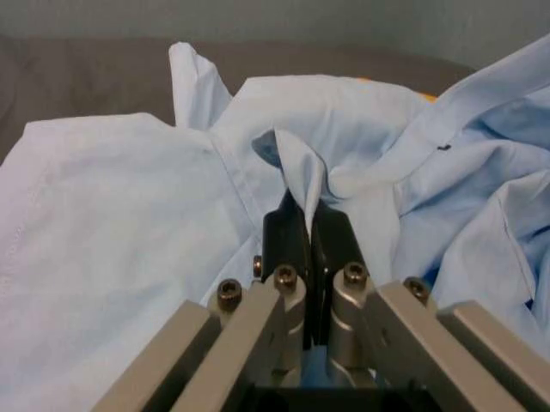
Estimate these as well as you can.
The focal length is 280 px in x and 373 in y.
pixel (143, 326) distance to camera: 13.5 cm
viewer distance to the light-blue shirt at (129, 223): 15.7 cm
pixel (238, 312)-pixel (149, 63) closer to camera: pixel (238, 312)
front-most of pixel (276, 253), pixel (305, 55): pixel (276, 253)
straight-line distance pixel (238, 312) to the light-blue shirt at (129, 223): 10.9 cm
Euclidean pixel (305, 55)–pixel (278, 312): 39.1 cm
